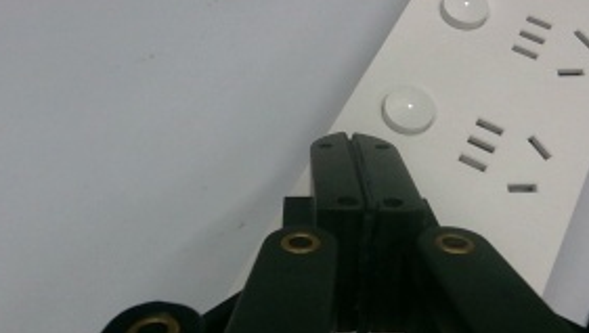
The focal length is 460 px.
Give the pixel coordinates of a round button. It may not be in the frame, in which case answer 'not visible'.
(x=407, y=109)
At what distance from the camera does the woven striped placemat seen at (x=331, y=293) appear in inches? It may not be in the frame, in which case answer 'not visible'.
not visible
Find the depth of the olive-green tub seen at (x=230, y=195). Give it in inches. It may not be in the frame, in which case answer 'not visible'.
not visible
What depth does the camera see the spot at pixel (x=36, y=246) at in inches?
6.1
